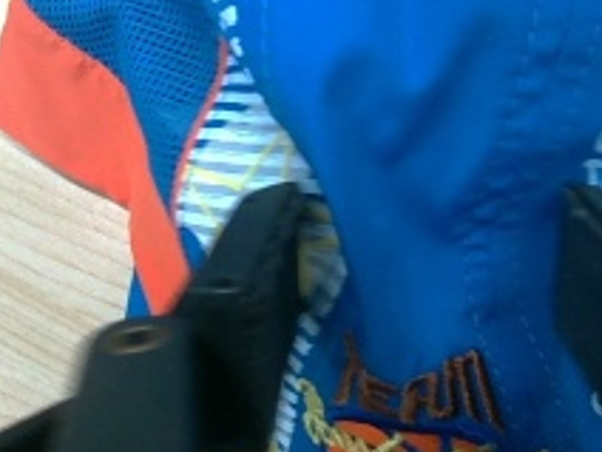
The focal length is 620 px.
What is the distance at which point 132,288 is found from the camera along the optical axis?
171mm

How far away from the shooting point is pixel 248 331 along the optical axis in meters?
0.073

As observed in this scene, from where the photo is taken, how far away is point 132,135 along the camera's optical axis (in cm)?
15.5

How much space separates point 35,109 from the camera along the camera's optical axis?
0.165 m

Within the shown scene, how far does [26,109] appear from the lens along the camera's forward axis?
166 millimetres

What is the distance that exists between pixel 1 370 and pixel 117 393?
0.132 meters

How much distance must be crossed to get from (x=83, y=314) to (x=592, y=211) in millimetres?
138

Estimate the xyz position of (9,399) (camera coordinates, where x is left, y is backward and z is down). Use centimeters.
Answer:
(7.6, -17.6, 4.5)

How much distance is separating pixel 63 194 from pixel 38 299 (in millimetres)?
29

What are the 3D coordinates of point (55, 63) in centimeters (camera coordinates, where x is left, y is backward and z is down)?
(5.8, -15.5, -3.9)

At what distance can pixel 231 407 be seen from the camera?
0.077 m

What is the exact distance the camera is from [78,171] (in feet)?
0.568

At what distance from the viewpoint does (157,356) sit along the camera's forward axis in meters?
0.067

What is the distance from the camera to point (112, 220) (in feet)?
0.588

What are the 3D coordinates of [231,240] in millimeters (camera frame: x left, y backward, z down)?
(9, -84, 2)

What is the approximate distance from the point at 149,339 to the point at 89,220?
119mm
